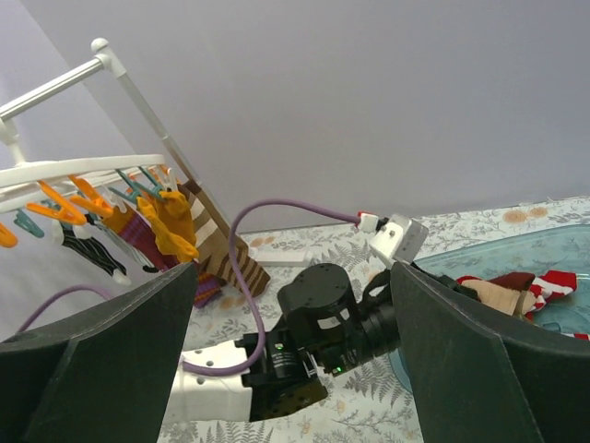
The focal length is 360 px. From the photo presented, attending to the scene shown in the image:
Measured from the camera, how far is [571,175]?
0.659m

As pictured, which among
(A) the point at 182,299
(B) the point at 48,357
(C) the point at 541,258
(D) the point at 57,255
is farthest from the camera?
(D) the point at 57,255

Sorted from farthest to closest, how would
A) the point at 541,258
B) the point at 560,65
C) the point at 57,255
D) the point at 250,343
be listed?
the point at 57,255
the point at 541,258
the point at 560,65
the point at 250,343

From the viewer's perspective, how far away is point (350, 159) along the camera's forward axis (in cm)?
79.6

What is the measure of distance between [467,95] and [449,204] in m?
0.243

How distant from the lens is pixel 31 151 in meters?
0.778

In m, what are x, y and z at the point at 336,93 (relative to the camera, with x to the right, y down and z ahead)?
(0.080, -0.258, 0.707)

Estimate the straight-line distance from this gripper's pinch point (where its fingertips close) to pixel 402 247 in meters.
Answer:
0.221

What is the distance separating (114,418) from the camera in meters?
0.084

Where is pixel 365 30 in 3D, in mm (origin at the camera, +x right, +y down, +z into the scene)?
(120, -332, 614)

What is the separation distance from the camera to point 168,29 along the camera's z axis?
2.400ft

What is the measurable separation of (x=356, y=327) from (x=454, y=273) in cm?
38.2

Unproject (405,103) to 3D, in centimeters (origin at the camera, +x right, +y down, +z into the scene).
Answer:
(20.5, -22.8, 67.5)

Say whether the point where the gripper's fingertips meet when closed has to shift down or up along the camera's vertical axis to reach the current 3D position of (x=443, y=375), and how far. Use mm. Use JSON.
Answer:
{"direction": "down", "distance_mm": 21}

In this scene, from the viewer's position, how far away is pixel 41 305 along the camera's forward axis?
757mm

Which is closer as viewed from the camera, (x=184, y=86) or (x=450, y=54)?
(x=450, y=54)

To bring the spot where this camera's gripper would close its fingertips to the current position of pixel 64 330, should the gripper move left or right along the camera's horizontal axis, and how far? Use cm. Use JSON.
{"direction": "left", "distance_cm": 5.0}

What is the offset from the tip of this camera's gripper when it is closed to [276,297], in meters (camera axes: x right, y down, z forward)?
(-0.041, 0.139, 0.647)

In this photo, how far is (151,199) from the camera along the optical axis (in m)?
0.544

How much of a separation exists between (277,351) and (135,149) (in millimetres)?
832

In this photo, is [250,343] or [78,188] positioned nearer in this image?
[250,343]

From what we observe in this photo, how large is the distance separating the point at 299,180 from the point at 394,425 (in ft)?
1.840

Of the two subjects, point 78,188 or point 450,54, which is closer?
point 78,188

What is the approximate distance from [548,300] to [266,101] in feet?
2.022

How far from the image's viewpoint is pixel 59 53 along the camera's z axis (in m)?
0.867

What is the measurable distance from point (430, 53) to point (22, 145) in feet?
2.736

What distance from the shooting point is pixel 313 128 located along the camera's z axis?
77.7cm
